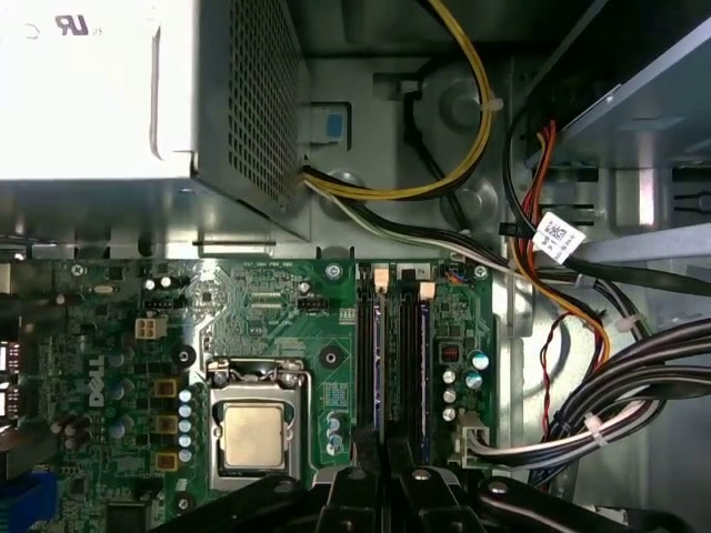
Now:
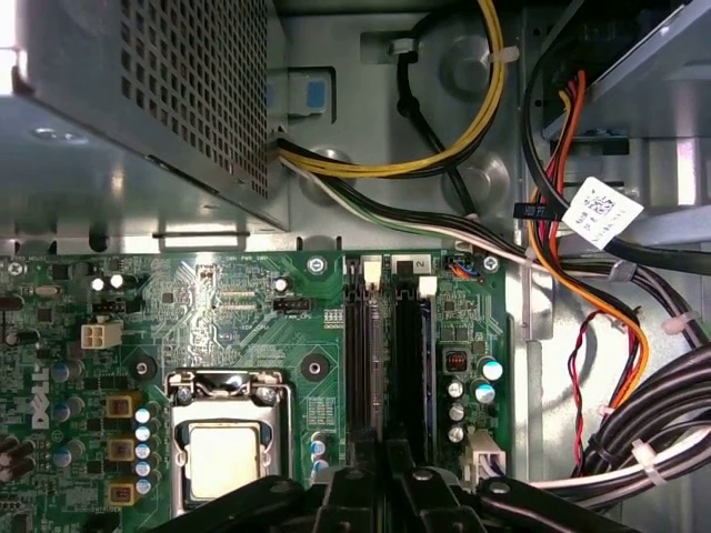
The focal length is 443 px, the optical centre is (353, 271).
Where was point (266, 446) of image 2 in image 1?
[288, 423]
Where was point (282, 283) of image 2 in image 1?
[306, 286]
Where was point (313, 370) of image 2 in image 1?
[329, 359]
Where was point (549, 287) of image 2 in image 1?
[529, 292]
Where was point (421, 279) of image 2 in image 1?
[422, 284]
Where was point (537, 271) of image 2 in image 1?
[519, 279]
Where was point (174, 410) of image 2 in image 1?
[212, 391]
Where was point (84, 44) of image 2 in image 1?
[216, 137]
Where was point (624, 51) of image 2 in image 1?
[584, 109]
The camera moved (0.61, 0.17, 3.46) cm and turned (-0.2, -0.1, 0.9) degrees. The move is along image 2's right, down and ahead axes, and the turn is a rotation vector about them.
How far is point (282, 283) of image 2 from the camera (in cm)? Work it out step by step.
Same point in image 1: (306, 286)
Lens distortion: small
Without the rotation = (306, 286) rotated by (0.2, 0.1, -0.9) degrees = (307, 285)
Disparity in x = 307 - 282 = 25 px
Pixels from centre = 307 - 353 = -46 px
Depth = (focal length * move right - pixels from centre * move ahead) / disparity = (443 * 0.61 - (-46) * 3.46) / 25 = (270.23 - (-159.16)) / 25 = 429.39 / 25 = 17.2 cm
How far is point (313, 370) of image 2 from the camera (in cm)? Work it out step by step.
Same point in image 1: (329, 359)
Lens distortion: small
Without the rotation = (329, 359) rotated by (0.2, 0.1, -0.9) degrees = (331, 358)
Disparity in x = 331 - 313 = 18 px
Pixels from centre = 331 - 353 = -22 px
Depth = (focal length * move right - pixels from centre * move ahead) / disparity = (443 * 0.61 - (-22) * 3.46) / 18 = (270.23 - (-76.12)) / 18 = 346.35 / 18 = 19.2 cm
